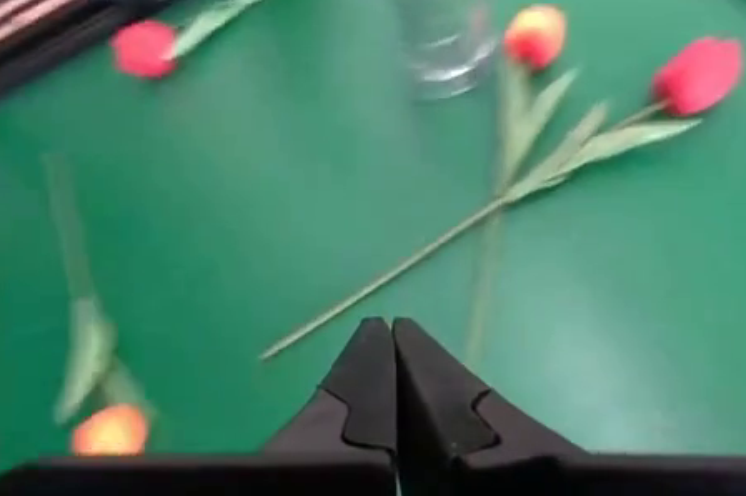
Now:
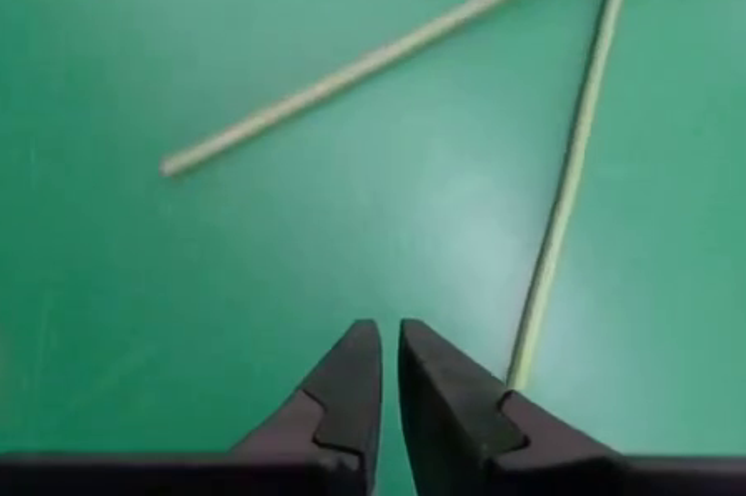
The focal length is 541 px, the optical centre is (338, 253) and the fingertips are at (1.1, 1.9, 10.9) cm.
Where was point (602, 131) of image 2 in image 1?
[490, 329]
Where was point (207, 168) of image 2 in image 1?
[283, 355]
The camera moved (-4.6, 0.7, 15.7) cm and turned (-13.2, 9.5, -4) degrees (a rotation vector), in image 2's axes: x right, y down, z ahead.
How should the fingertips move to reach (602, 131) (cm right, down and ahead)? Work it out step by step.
In image 1: (490, 329)
Lens distortion: small
Without the rotation = (490, 329) rotated by (13.2, -9.5, 4) degrees = (395, 210)
Parallax in x = 395 − 602 = -207 px
Pixels from centre = 395 − 338 = 57 px
Depth = (focal length × move right − pixels from centre × move ahead) ÷ parallax = (541 × (-4.6) − 57 × 15.7) ÷ (-207) = (-2488.6 − 894.9) ÷ (-207) = -3383.5 ÷ (-207) = 16.3 cm
Right of the camera = (x − centre x) × depth ÷ focal length = (602 − 338) × 16.3 ÷ 541 = 8.0 cm
Down from the camera = (y − centre y) × depth ÷ focal length = (131 − 253) × 16.3 ÷ 541 = -3.7 cm
Offset = (right, down, depth) − fingertips = (8.0, -3.7, 16.3) − (1.1, 1.9, 10.9) = (6.9, -5.6, 5.4) cm
Would the fingertips close on that exact spot? no
